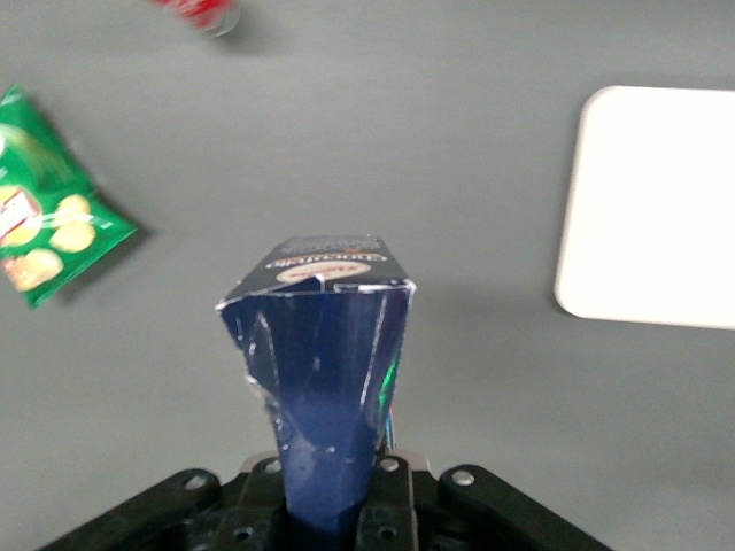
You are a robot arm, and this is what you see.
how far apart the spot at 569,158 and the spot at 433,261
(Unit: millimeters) About 165 millimeters
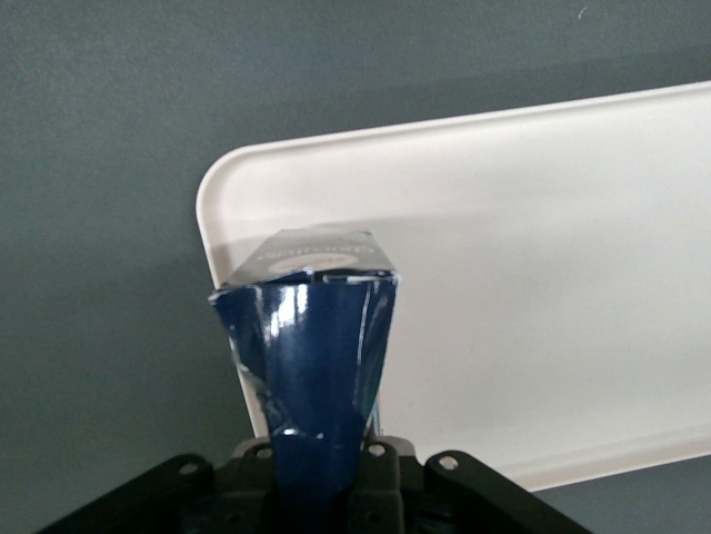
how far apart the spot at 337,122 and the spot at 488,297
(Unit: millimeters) About 128 millimeters
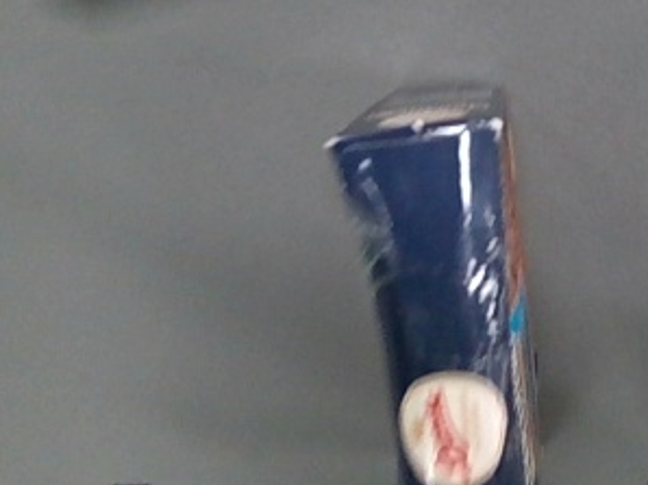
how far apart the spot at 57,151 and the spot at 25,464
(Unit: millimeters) About 125 millimeters
